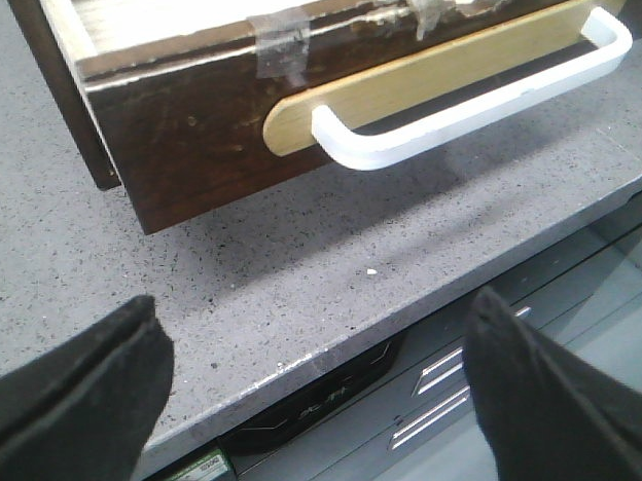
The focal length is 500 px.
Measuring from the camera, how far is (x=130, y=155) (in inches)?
6.79

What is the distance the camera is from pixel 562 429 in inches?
3.12

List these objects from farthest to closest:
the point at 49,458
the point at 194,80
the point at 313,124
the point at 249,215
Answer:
the point at 249,215 > the point at 313,124 > the point at 194,80 > the point at 49,458

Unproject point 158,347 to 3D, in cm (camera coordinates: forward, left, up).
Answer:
(10.1, 3.2, -2.1)

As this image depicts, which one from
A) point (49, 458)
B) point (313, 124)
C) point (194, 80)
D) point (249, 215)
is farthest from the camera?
point (249, 215)

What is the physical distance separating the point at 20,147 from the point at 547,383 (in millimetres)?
415

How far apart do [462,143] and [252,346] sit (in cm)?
22.9

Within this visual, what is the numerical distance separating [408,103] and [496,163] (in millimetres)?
195

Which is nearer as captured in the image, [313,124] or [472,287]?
[313,124]

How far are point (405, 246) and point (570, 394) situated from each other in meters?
0.265

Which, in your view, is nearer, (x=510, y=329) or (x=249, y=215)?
(x=510, y=329)

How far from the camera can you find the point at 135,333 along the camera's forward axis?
0.094 metres

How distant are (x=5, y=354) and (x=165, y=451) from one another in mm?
108

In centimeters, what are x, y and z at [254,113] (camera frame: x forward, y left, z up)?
(18.2, 2.4, 4.6)

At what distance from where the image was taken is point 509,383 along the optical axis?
94 mm

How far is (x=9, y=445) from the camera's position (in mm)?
65

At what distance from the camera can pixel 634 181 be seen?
381 mm

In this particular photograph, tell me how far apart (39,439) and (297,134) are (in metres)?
0.146

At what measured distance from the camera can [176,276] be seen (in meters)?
0.322

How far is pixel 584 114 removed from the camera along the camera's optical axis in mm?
416

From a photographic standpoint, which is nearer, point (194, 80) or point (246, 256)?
point (194, 80)

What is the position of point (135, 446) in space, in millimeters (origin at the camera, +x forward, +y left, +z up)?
(97, 35, -39)

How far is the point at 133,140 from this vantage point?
0.168m
